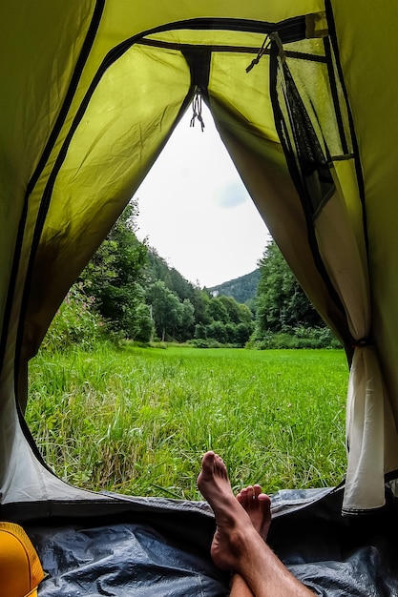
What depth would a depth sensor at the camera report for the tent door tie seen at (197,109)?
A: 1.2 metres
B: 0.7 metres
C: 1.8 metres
C: 1.8 metres

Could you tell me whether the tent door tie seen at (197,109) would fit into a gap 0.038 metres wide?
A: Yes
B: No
A: Yes

